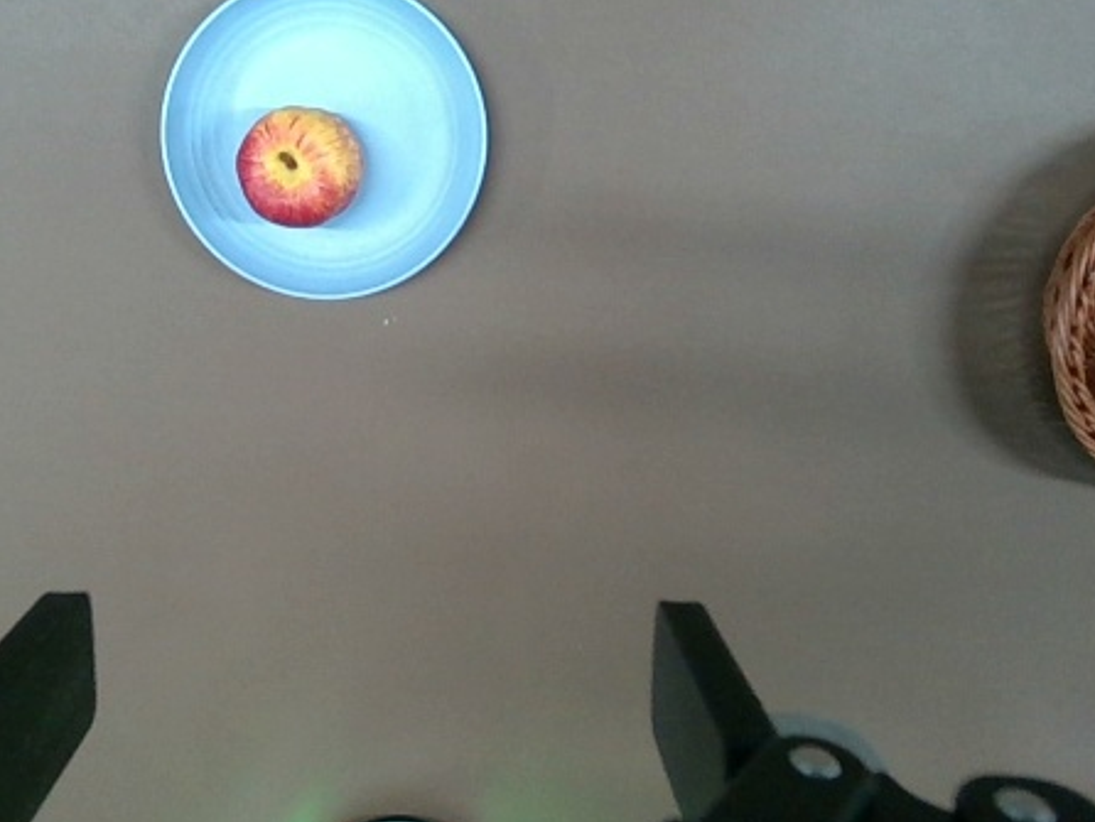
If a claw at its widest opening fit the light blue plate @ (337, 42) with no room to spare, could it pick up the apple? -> yes
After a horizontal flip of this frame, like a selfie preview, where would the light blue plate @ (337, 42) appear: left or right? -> right
